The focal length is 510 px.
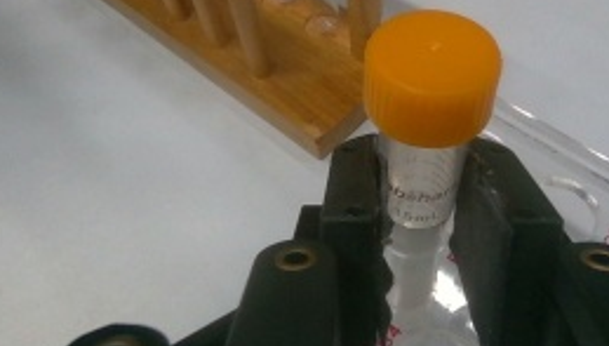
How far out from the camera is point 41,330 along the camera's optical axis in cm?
18.7

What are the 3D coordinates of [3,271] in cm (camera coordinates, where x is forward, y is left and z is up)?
(20.2, 10.9, -3.6)

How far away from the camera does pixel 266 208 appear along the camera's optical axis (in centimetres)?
20.4

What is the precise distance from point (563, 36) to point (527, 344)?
0.210 m

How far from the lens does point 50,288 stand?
196 mm

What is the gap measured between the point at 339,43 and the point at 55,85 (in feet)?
0.450

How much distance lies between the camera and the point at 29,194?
0.221 m

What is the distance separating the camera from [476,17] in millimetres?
254

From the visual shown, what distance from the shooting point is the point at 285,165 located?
215 millimetres

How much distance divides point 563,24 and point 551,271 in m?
0.217

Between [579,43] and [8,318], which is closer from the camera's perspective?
[8,318]

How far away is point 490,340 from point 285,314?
0.124 feet

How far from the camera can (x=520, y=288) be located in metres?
0.074

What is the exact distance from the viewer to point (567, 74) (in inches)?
8.87

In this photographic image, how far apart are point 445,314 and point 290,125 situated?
9.6cm

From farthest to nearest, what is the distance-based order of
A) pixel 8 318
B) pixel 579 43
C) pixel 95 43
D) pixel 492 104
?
pixel 95 43 → pixel 579 43 → pixel 8 318 → pixel 492 104

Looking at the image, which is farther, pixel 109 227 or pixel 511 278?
pixel 109 227

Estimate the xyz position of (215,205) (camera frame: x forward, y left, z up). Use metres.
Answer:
(0.208, 0.034, -0.013)

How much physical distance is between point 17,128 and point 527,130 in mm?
226

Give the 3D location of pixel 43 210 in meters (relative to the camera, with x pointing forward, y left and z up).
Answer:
(0.216, 0.102, -0.015)

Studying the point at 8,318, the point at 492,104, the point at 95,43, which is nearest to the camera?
the point at 492,104

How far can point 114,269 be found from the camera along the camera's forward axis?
0.647ft

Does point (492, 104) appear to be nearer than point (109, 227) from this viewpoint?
Yes
